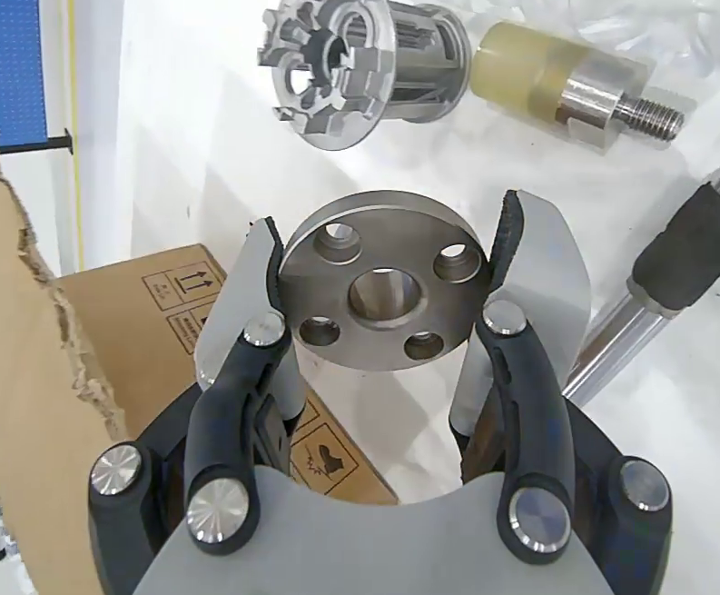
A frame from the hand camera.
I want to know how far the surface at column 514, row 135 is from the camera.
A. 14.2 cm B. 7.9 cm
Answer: A
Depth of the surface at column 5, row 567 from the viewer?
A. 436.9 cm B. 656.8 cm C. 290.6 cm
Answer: A
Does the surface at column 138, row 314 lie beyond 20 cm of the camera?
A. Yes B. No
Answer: A
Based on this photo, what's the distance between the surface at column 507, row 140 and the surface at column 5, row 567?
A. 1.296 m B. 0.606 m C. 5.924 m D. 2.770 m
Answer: C
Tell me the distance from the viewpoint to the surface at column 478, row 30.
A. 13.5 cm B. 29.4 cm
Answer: A
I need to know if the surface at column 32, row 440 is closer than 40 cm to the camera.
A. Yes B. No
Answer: A
